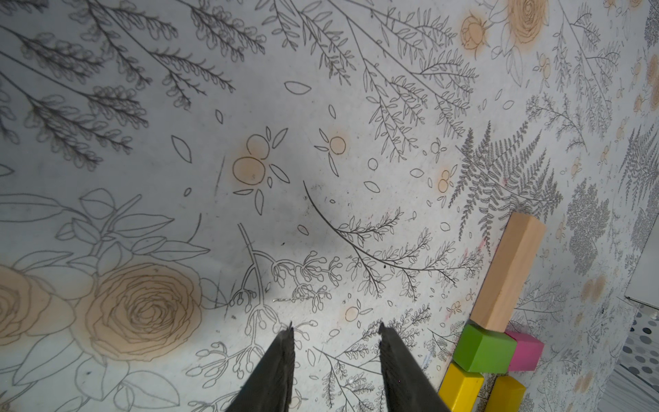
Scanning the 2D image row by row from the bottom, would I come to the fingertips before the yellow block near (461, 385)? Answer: no
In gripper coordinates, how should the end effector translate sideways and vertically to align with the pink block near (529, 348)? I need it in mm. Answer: 186 mm to the right; 122 mm down
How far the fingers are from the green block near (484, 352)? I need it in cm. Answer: 15.6 cm
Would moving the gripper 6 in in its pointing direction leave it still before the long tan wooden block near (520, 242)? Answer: no
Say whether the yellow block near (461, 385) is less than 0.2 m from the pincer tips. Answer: yes
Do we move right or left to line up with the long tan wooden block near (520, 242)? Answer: right
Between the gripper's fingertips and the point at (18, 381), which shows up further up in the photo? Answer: the gripper's fingertips
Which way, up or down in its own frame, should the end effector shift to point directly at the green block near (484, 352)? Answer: down
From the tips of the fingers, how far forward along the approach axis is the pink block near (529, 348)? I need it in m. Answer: 0.077 m
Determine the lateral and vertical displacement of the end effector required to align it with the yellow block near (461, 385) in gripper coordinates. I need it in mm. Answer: 100 mm to the right; 110 mm down
